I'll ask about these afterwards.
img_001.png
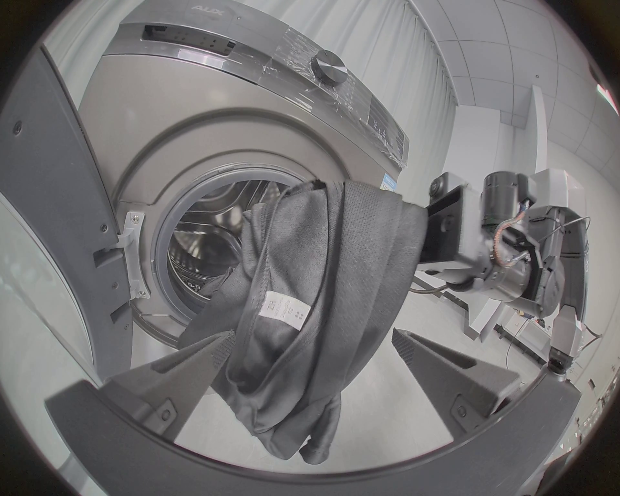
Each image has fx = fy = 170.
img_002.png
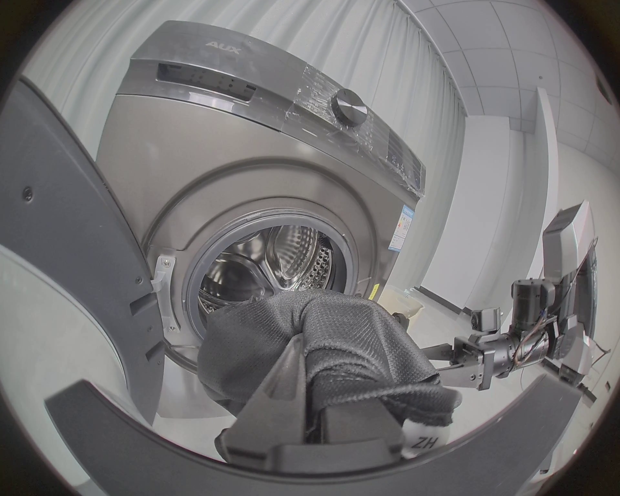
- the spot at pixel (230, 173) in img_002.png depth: 0.182 metres
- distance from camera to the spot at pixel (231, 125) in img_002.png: 0.152 metres
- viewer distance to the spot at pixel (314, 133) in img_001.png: 0.219 metres
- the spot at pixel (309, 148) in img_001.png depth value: 0.236 metres
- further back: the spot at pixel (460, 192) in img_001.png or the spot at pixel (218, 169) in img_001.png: The spot at pixel (218, 169) in img_001.png
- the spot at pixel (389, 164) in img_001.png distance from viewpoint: 0.334 metres
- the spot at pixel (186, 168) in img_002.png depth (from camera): 0.148 metres
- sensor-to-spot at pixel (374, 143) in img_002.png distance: 0.243 metres
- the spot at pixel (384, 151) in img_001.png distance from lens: 0.305 metres
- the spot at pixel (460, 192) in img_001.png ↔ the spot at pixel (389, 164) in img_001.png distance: 0.310 metres
